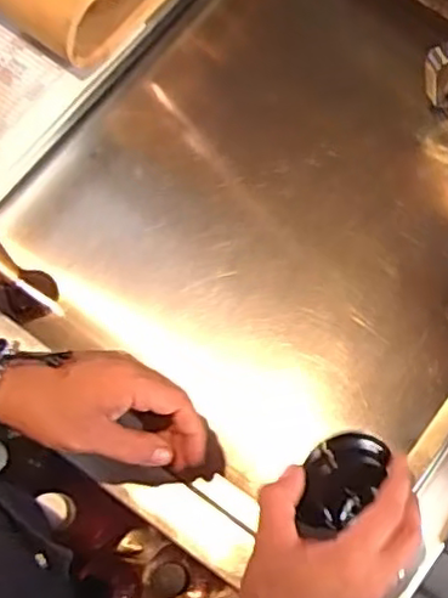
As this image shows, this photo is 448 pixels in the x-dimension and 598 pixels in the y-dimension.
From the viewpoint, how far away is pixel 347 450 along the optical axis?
501mm

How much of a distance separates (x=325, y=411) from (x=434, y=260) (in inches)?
6.45

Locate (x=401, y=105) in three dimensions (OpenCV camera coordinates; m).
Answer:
(0.163, -0.174, 0.685)

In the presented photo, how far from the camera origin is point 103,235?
691 millimetres

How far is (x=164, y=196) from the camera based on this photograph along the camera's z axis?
0.703 metres

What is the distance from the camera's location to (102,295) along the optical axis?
0.669 meters

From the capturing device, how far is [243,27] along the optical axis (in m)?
0.846

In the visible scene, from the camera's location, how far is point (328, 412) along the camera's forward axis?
61.9 cm

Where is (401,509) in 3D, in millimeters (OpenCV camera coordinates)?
(118, 141, 479)

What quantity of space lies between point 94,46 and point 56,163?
106 mm

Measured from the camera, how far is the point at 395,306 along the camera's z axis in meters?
0.633

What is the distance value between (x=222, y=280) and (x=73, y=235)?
0.449ft

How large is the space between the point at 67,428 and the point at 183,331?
177 mm

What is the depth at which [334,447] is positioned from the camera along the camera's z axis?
0.501 m

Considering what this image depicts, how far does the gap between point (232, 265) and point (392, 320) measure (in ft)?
0.479

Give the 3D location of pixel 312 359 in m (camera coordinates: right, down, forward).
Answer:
(0.077, 0.052, 0.630)

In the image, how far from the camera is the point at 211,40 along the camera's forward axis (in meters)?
0.858
